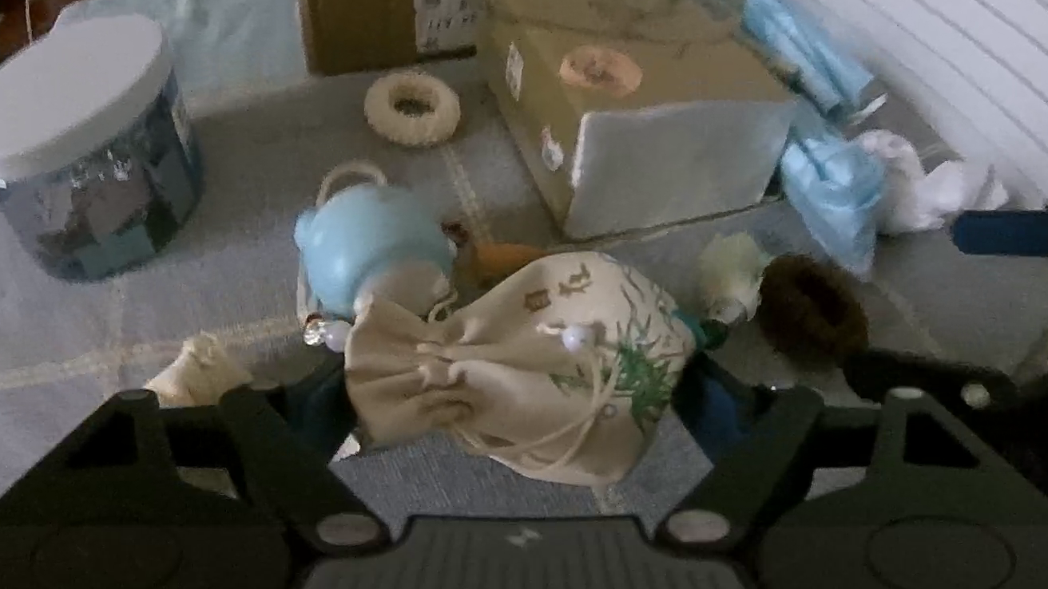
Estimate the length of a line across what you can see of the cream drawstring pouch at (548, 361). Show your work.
True span ≈ 6.9 cm
Opposite edges: (356, 321), (674, 388)
Apparent span = √((674 - 356)² + (388 - 321)²) = 325 px
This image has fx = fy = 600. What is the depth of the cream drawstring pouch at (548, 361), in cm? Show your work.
Distance from the camera = focal length × true span / apparent span = 600 × 6.9 / 325 = 12.7 cm
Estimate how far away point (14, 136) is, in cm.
14.7
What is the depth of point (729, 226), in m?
0.24
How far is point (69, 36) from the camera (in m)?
0.19
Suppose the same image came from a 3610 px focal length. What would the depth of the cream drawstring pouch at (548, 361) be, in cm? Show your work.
Distance from the camera = focal length × true span / apparent span = 3610 × 6.9 / 325 = 76.6 cm
